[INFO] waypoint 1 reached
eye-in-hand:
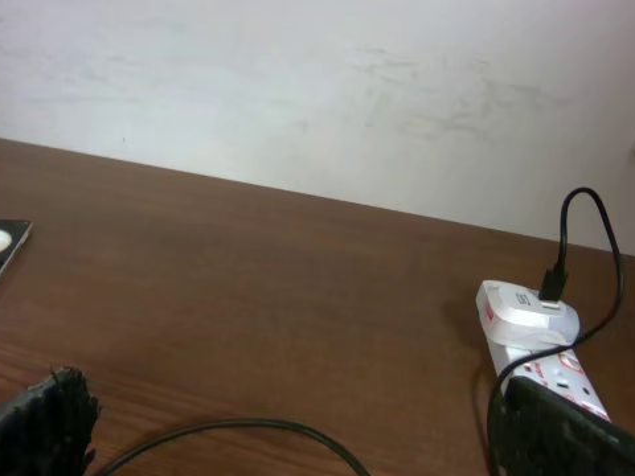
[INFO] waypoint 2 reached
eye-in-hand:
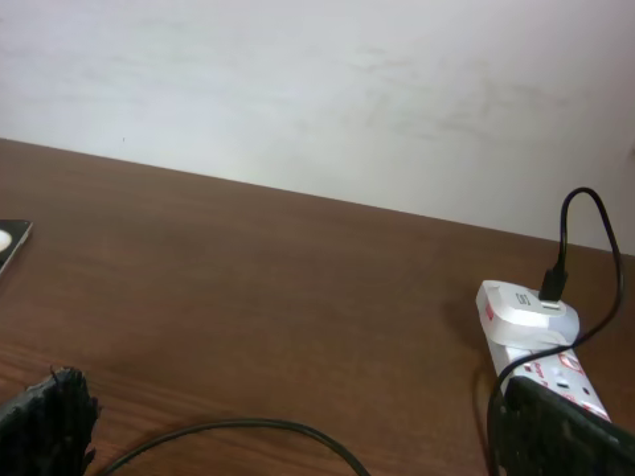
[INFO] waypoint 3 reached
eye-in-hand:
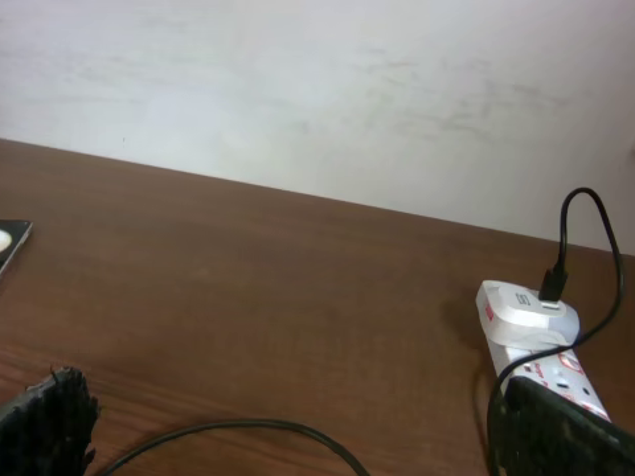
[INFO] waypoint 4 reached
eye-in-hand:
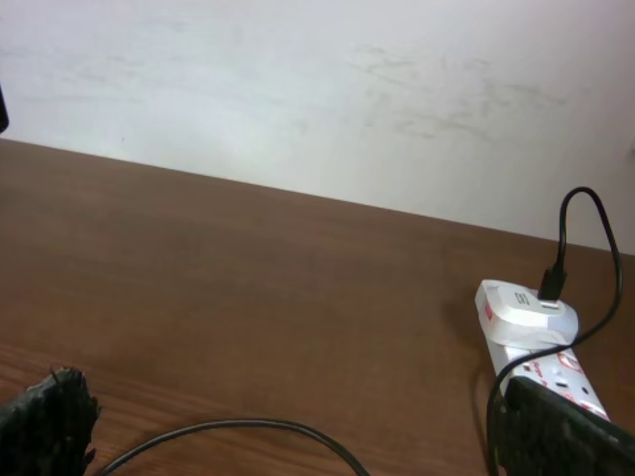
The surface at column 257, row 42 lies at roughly 54 centimetres from the camera.
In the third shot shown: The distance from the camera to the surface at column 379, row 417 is 31 centimetres.
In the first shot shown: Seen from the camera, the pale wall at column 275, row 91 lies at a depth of 57 centimetres.
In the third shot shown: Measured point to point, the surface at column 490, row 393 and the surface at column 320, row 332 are 14 centimetres apart.
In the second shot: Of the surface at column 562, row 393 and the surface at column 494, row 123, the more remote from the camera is the surface at column 494, row 123.
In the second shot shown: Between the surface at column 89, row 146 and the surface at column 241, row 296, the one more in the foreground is the surface at column 241, row 296.
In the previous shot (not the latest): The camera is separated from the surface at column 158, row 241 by 46 centimetres.
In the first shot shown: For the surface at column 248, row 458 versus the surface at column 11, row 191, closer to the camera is the surface at column 248, row 458.
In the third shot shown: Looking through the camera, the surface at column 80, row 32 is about 56 centimetres away.
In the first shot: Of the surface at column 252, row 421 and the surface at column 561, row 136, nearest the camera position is the surface at column 252, row 421.
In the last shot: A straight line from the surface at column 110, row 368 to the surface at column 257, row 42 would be 43 centimetres long.
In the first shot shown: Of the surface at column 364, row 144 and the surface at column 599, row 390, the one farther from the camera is the surface at column 364, row 144.
